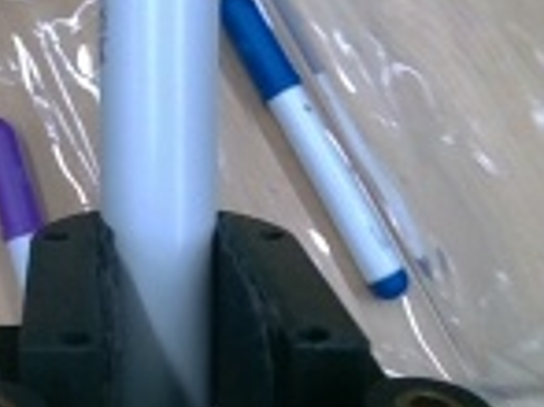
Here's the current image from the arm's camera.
1. Quick one: depth of point column 401, row 294?
12.7 inches.
2. In this picture, how far from the camera is the blue-capped marker near column 312, row 138?
12.6 inches.
3. If I'm looking through this camera, how far away is the purple-capped marker near column 12, row 183?
11.3 inches.
4. Tell me if point column 9, row 279 is nearer to the camera than 17 inches.
Yes.
